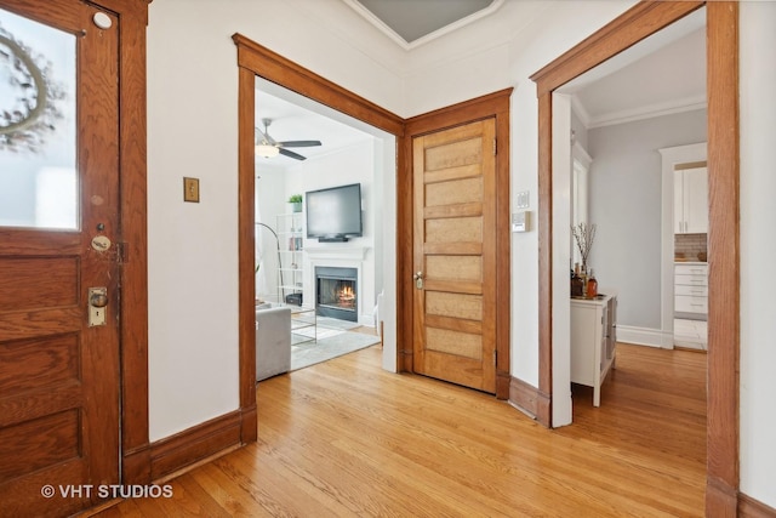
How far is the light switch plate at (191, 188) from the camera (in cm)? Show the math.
Edges: (191, 177), (191, 203)
True size ≈ 13.3 cm
Size in pixels = 203 − 177 = 26 px
Focal length ≈ 350 px
Distance from the camera = focal length × true size ÷ size in pixels = 350 × 13.3 ÷ 26 = 179.0 cm
